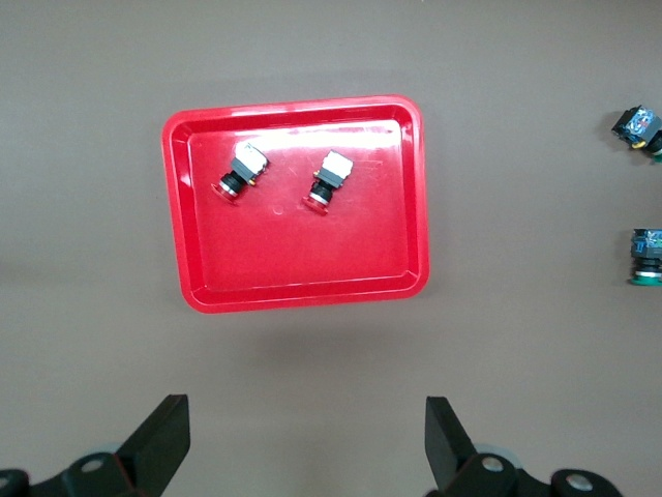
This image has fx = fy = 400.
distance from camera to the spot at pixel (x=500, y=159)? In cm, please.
54.3 cm
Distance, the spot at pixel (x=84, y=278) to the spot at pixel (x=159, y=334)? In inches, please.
5.1 in
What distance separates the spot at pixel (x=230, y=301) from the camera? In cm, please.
53.7 cm
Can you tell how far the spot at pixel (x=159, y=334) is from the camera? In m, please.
0.566 m
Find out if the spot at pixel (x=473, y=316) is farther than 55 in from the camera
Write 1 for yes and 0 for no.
0
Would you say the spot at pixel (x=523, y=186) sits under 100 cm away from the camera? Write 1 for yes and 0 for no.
1
